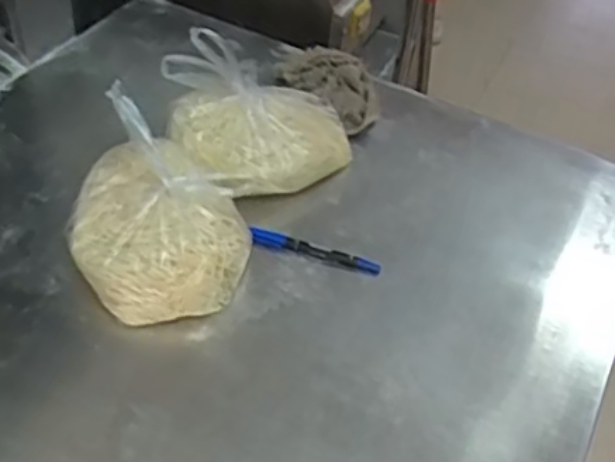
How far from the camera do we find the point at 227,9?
1.291 meters

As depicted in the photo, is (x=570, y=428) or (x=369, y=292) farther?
(x=369, y=292)

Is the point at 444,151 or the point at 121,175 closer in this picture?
the point at 121,175

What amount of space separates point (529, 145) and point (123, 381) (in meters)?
0.555

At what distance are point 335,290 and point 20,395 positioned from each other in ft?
0.997

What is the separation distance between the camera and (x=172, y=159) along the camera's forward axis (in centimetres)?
80.1

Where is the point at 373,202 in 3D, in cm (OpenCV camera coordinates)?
(7.4, -3.2, 88.1)

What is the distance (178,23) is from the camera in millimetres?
1106

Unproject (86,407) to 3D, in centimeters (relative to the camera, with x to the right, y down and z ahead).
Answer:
(-18.5, 14.8, 67.1)

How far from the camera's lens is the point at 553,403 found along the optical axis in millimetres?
711

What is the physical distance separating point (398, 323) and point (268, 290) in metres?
0.132

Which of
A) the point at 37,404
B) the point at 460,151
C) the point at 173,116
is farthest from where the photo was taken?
the point at 460,151

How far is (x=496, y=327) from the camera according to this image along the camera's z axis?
0.769 metres

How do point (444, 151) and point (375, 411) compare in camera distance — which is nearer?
point (375, 411)

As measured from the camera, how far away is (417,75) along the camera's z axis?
5.071ft

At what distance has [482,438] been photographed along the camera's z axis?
67.6 cm

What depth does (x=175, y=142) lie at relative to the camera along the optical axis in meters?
0.824

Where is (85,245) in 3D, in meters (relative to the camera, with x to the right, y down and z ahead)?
(-0.208, 0.014, 0.750)

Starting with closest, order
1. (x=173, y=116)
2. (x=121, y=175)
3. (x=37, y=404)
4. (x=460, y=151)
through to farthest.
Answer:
(x=37, y=404) → (x=121, y=175) → (x=173, y=116) → (x=460, y=151)

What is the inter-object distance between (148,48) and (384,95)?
1.056ft

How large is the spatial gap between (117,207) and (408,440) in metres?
0.345

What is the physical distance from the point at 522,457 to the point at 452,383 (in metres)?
0.087

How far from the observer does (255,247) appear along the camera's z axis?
815 mm
